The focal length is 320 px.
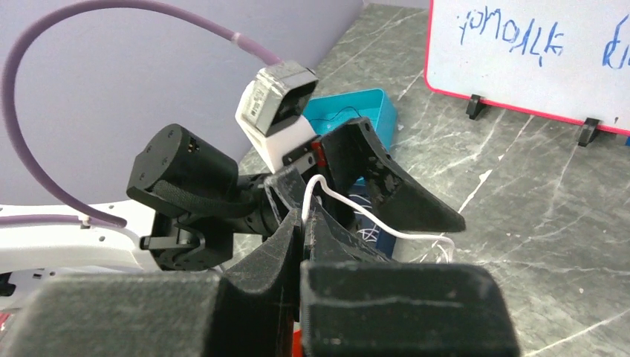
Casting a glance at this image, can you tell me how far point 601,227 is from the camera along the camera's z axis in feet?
1.230

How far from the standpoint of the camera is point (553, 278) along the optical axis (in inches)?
14.83

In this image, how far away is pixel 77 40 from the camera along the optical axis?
535 mm

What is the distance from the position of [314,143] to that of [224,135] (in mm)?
574

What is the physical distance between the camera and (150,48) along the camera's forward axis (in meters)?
0.603

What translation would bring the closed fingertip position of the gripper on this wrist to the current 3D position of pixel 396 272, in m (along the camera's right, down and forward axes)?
(0.014, -0.009, -0.115)

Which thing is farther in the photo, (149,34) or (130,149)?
(130,149)

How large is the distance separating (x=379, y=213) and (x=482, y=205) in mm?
246

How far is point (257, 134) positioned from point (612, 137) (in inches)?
18.07

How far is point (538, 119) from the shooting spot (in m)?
0.469

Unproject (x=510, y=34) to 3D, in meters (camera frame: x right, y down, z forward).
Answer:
(0.259, -0.194, 0.434)

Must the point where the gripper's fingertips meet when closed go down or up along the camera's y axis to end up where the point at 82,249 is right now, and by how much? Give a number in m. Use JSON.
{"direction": "down", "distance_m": 0.048}

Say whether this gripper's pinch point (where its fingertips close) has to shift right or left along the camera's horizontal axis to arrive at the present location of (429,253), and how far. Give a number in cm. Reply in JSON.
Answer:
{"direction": "right", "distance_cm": 16.3}

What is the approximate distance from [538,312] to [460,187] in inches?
7.37

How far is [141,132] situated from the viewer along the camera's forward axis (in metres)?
0.656

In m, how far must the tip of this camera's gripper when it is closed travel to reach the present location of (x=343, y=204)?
0.124

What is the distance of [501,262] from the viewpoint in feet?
1.352

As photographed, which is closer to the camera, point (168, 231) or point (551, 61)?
point (168, 231)

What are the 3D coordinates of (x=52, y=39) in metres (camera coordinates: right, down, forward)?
(-0.434, -0.223, 0.515)

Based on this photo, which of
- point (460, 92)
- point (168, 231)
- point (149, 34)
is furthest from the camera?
point (149, 34)

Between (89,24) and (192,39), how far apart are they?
17.0 centimetres

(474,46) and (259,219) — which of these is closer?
(259,219)

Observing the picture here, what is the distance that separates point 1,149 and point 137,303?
72.2cm

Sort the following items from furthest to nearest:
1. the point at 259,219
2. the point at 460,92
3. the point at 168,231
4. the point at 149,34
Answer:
1. the point at 149,34
2. the point at 460,92
3. the point at 168,231
4. the point at 259,219

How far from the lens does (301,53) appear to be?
797mm

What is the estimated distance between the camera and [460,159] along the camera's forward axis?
1.657 feet

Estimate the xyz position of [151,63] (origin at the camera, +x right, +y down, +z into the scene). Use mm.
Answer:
(-324, -217, 614)
